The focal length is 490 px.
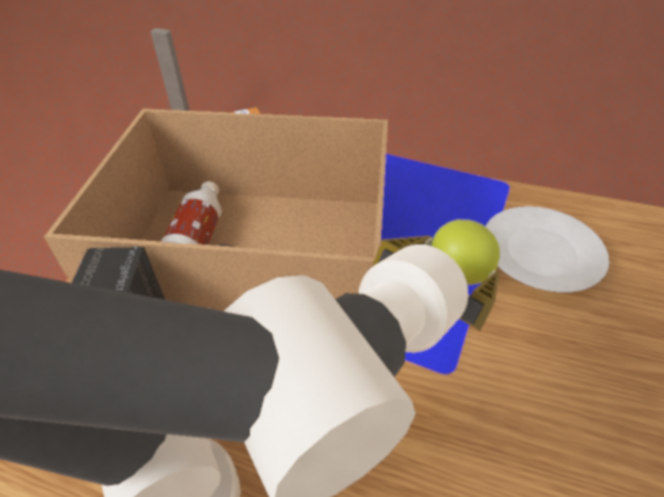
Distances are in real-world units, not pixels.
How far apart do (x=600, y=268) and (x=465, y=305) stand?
1.402ft

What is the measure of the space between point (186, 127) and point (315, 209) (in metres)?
0.256

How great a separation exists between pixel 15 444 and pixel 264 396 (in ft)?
0.550

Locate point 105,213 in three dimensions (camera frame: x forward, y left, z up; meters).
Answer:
(0.702, 0.325, 0.051)

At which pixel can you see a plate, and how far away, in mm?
[549, 249], 787 mm

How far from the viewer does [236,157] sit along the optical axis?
0.836 metres

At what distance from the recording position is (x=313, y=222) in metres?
0.842

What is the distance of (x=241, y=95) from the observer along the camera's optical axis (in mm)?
2730

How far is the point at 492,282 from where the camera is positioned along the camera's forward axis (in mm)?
477

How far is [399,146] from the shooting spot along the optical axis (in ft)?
7.714

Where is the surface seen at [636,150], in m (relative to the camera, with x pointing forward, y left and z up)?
(2.295, -1.424, 0.459)

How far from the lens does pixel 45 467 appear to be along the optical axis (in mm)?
339

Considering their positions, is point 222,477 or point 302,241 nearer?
point 222,477

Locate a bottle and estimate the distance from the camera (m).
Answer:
[195,217], 0.762 m

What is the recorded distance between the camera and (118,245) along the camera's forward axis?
58.3 cm

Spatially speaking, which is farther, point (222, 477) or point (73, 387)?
point (222, 477)

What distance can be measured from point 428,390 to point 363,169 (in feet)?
1.220

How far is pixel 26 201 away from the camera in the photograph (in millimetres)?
2115
